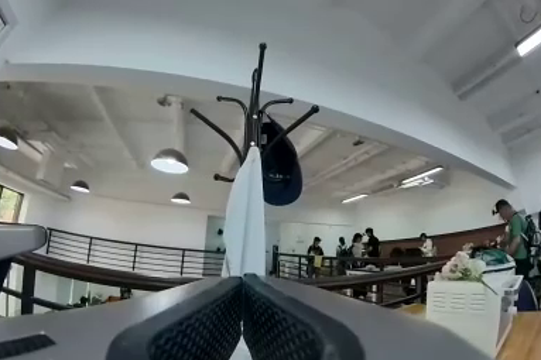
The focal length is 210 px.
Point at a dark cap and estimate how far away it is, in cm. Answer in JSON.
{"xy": [281, 167], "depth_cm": 65.6}
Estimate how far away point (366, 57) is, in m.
1.923
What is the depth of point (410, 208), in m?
4.981
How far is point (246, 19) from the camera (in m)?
1.627
